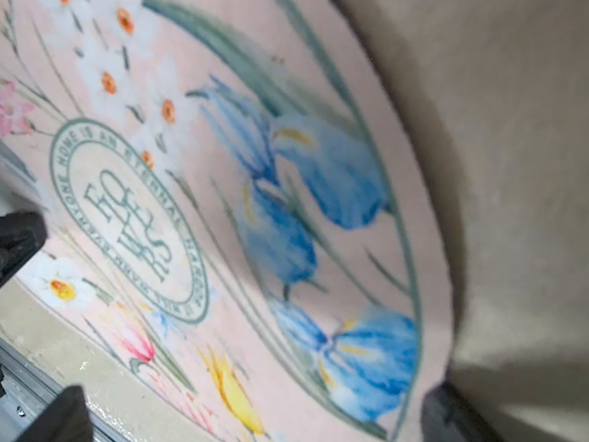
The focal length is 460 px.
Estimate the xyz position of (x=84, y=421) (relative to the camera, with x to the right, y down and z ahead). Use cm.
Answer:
(-4.3, 3.7, 9.7)

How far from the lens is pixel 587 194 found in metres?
0.06

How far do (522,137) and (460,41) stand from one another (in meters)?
0.01

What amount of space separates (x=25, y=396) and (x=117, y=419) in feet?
0.53

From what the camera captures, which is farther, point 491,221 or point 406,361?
point 406,361

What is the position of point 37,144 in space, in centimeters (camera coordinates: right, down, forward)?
(-8.1, -2.2, 13.7)

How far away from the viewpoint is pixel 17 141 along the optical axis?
144mm

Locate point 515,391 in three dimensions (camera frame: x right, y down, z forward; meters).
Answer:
(0.038, 0.027, 0.089)

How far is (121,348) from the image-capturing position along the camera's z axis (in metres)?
0.19

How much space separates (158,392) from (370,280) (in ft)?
0.43

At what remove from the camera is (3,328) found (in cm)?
28.7

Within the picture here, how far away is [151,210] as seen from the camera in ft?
0.40

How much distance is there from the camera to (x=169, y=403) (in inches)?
7.41

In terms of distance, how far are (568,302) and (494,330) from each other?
0.044 ft

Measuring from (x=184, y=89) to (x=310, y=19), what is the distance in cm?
3.3

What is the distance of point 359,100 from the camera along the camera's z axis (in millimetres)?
73

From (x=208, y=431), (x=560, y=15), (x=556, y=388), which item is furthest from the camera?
(x=208, y=431)

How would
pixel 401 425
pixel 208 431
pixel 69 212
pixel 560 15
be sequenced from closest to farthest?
pixel 560 15 < pixel 401 425 < pixel 69 212 < pixel 208 431

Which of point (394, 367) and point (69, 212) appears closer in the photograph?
point (394, 367)

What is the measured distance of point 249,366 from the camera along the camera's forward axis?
137 mm

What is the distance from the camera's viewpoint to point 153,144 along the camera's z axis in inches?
4.16

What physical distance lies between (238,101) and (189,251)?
50 millimetres
